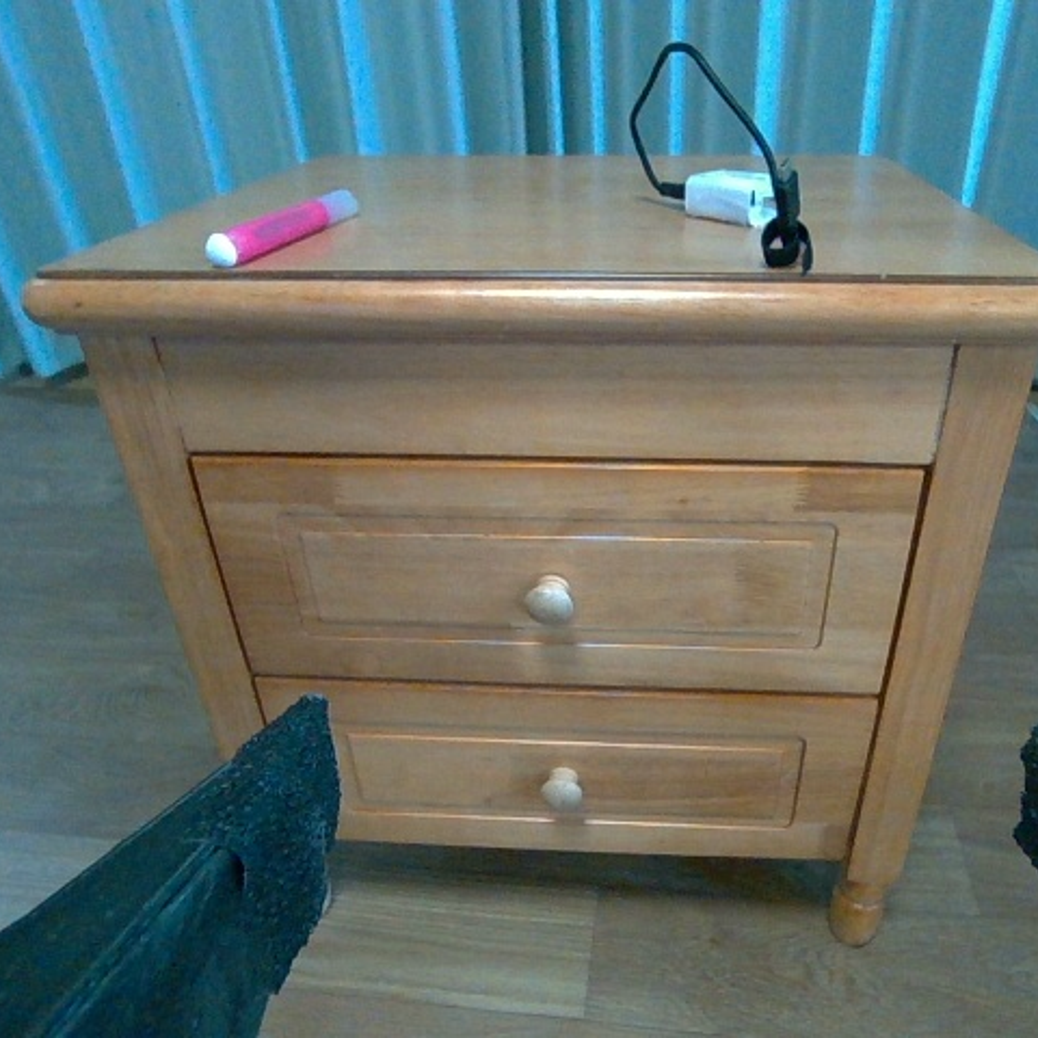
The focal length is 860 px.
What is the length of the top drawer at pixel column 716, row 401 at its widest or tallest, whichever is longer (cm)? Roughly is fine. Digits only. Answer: 37
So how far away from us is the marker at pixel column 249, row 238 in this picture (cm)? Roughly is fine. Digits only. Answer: 39
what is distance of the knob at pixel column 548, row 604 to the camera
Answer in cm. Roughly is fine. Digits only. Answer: 44
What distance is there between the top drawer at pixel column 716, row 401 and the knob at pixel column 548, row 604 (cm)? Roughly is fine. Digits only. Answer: 13
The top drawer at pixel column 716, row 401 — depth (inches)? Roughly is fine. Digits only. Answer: 16
